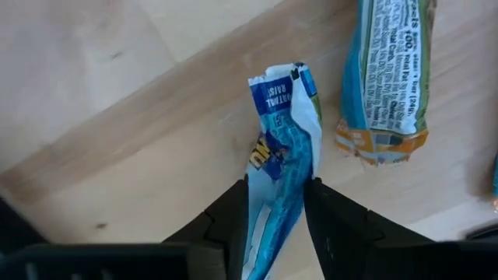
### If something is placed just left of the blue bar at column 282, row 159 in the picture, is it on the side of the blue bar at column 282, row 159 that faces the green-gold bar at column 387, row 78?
no

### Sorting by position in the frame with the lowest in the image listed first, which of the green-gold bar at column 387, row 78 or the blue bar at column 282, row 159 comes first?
the blue bar

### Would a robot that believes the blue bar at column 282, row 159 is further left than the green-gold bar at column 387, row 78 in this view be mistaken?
no

